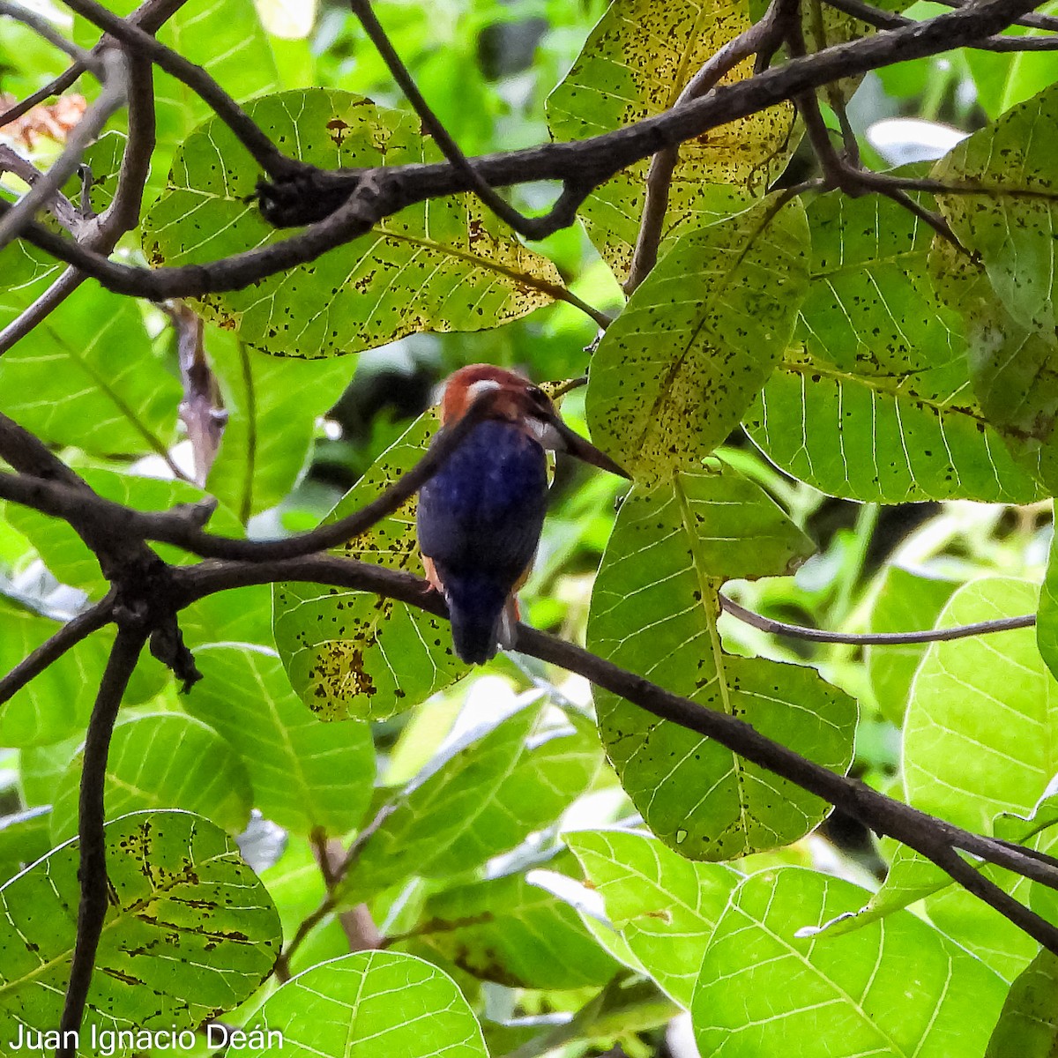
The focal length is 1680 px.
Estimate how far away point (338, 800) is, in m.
0.622
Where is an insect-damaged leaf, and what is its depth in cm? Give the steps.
Location: (350, 276)
Endpoints: (169, 187), (560, 295)
Span in pixels = √((560 − 169)² + (295 − 187)²) = 406 px
Actual span ≈ 12.2 cm
Distance = focal length × actual span / span in pixels = 1680 × 12.2 / 406 = 50.5 cm
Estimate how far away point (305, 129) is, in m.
0.501
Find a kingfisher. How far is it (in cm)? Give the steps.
Location: (491, 503)
Endpoints: (464, 660), (514, 375)
Span in pixels = √((514 − 464)² + (660 − 375)²) = 289 px
Actual span ≈ 8.1 cm
Distance = focal length × actual span / span in pixels = 1680 × 8.1 / 289 = 47.1 cm
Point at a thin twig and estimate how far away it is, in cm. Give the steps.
Location: (874, 636)
Endpoints: (721, 607), (1030, 626)
Span in pixels = √((1030 − 721)² + (626 − 607)²) = 310 px
Actual span ≈ 10.3 cm
Distance = focal length × actual span / span in pixels = 1680 × 10.3 / 310 = 55.8 cm
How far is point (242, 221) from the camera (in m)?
0.499
